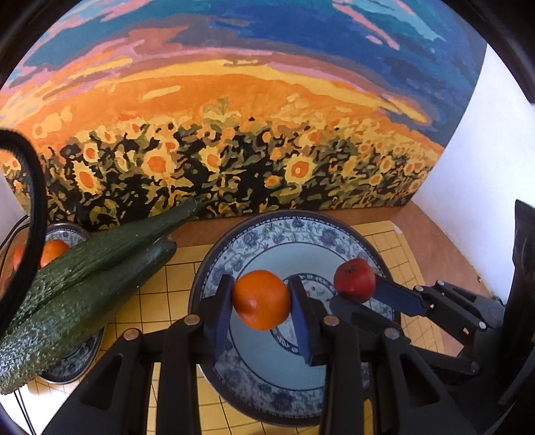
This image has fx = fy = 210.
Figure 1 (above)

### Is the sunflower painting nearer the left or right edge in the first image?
left

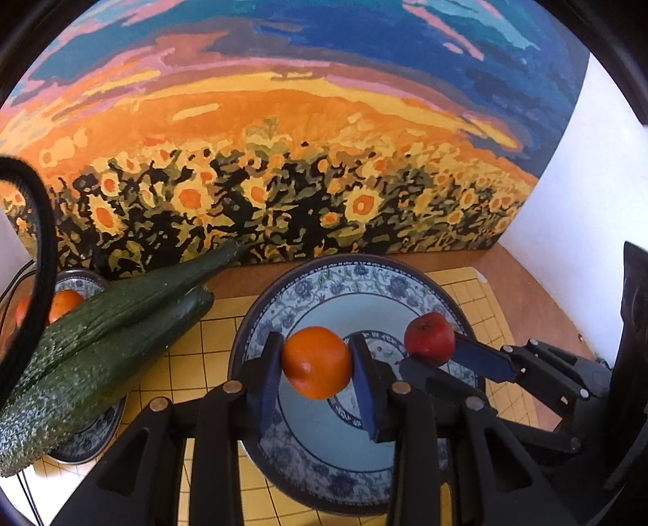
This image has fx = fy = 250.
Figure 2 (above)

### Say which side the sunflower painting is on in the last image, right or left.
left

